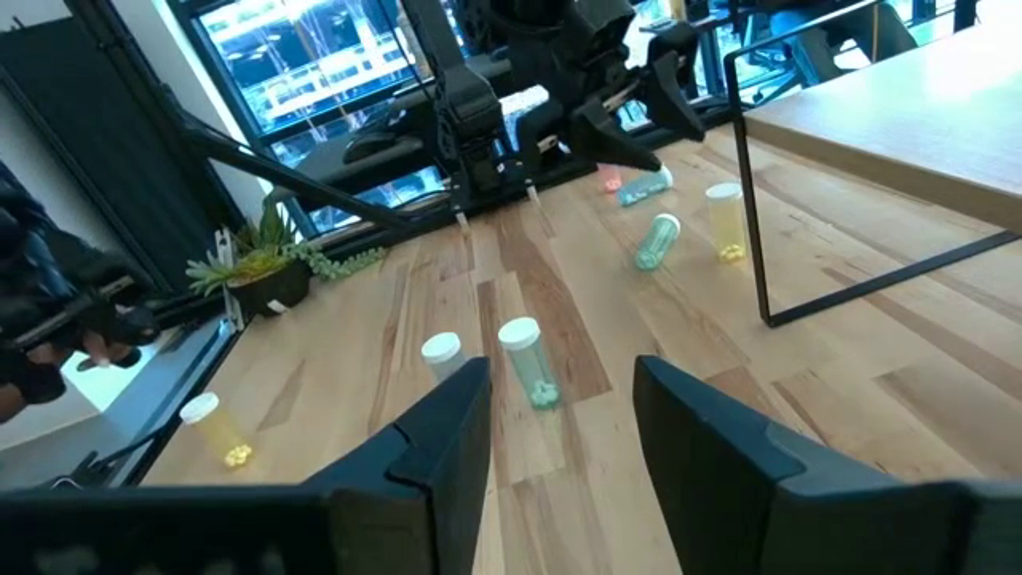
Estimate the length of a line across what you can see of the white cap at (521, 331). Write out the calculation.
True span ~ 2.7 cm
Edge pixels: (500, 342), (537, 324)
Apparent span = sqrt((537 - 500)**2 + (342 - 324)**2) = 41 px
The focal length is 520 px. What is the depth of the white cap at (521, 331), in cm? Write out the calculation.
Depth = focal length * true span / apparent span = 520 * 2.7 / 41 = 34.2 cm
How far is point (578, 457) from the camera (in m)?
0.309
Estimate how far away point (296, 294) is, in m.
0.667
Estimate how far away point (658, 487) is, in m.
0.092
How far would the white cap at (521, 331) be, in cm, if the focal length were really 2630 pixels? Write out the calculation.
Depth = focal length * true span / apparent span = 2630 * 2.7 / 41 = 173.2 cm
